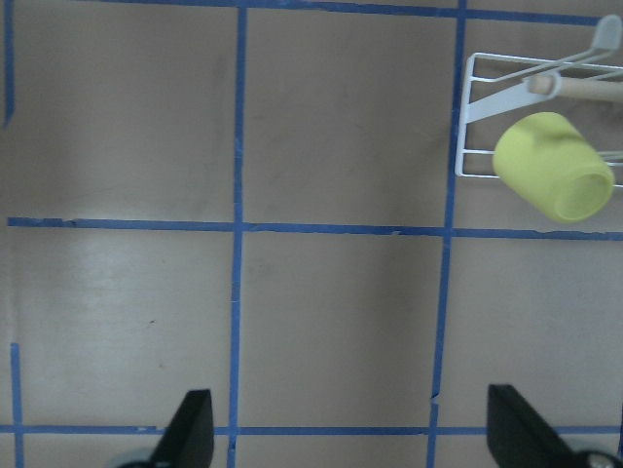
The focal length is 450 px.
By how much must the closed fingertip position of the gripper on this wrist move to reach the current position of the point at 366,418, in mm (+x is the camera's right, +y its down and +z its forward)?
(51, 161, 376)

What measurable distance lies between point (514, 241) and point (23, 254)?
21.64 inches

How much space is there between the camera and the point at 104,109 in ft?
1.582

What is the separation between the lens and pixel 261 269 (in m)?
0.510

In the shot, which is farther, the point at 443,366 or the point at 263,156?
the point at 443,366

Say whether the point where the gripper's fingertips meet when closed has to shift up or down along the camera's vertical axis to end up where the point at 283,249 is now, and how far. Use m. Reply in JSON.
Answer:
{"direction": "up", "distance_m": 0.041}

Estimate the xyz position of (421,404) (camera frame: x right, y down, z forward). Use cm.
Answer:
(12.8, 20.2, 53.7)

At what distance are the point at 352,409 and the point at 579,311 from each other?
292mm

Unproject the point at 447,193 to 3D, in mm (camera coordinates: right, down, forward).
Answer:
(151, -46, 511)

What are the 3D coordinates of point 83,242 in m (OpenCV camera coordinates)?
(-0.253, 0.009, 0.497)

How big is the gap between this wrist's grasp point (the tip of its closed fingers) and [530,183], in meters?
0.296

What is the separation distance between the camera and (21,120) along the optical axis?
479 mm

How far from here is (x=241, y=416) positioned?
528 millimetres

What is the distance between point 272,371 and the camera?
1.719 feet

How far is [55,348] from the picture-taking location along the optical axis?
50.9cm

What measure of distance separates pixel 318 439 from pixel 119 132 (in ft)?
1.362

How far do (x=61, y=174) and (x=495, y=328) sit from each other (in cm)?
51.8

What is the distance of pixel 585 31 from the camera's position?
0.497 m

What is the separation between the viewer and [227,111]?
0.489 meters

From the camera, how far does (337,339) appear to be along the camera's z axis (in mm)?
523

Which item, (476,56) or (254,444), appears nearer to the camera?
(476,56)

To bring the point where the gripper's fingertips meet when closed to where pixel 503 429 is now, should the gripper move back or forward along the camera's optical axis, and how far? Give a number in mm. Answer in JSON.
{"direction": "back", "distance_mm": 27}

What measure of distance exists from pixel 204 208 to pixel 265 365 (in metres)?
0.192

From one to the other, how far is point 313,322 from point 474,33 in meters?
0.365
